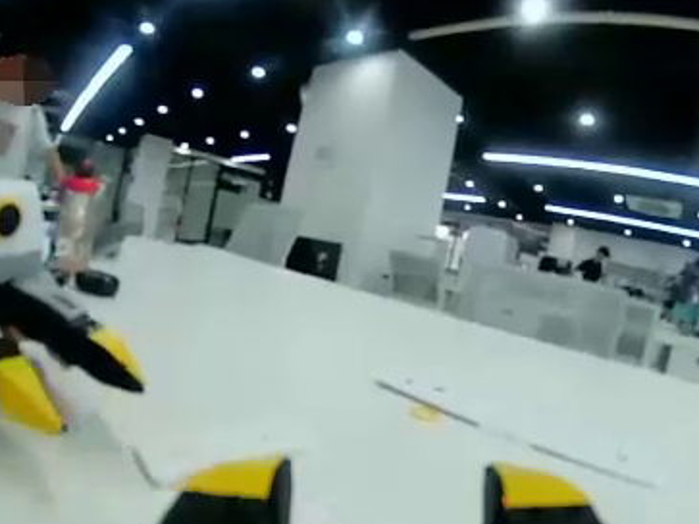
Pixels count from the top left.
* **the spot at pixel (572,143) depth:** 418 centimeters
* **sensor-to-spot at pixel (505,114) distance:** 409 centimeters
* **sensor-to-spot at pixel (235,183) distance:** 586 centimeters
* **the spot at pixel (678,349) z-depth:** 157 centimeters
* **the spot at pixel (353,139) camera depth:** 319 centimeters
